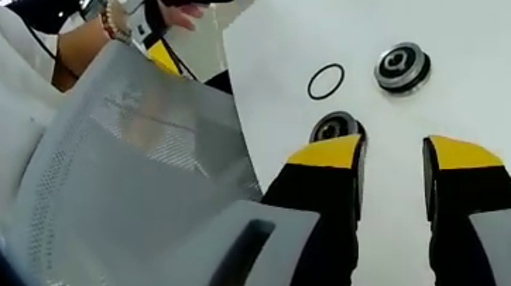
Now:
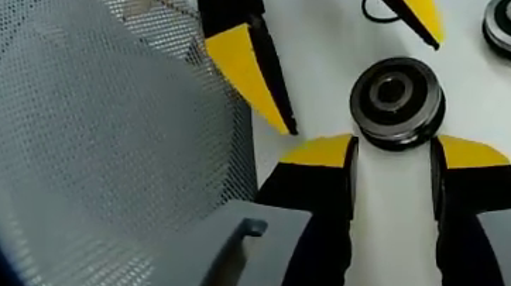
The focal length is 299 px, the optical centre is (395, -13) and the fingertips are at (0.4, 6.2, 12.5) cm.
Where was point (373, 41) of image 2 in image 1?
[317, 109]
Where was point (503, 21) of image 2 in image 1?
[384, 71]
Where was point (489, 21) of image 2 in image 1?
[377, 74]
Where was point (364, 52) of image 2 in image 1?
[314, 118]
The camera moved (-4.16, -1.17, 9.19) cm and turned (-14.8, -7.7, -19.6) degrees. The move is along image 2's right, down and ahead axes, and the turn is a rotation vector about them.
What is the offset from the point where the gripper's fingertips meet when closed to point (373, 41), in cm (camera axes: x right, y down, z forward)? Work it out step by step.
Same point in image 1: (317, 109)
Lens distortion: too large to triangulate
Estimated depth: about 17.9 cm
Right of the camera = (x - centre x) * depth / focal length = (373 - 395) * 17.9 / 299 = -1.3 cm
Down from the camera = (y - centre y) * depth / focal length = (41 - (-13)) * 17.9 / 299 = 3.2 cm
From the fingertips = (right, down, depth) - fingertips = (-1.3, 3.2, 17.9) - (0.4, 6.2, 12.5) = (-1.7, -3.0, 5.4) cm
If I closed now, would that point be between the fingertips? no
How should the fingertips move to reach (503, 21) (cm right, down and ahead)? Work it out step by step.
Same point in image 1: (384, 71)
Lens distortion: small
Corrected for the turn = (384, 71) rotated by (14.8, 7.7, 19.6) degrees = (410, -8)
Shift in x = 410 - 503 = -93 px
Pixels from centre = 410 - 395 = 15 px
Depth = (focal length * move right - pixels from centre * move ahead) / shift = (299 * (-4.16) - 15 * 9.19) / (-93) = (-1243.84 - 137.85) / (-93) = -1381.69 / (-93) = 14.9 cm
Right of the camera: about 5.6 cm
Down from the camera: about 1.8 cm
From the fingertips = (right, down, depth) - fingertips = (5.6, 1.8, 14.9) - (0.4, 6.2, 12.5) = (5.2, -4.4, 2.4) cm
If I closed now, would that point be between the fingertips? no
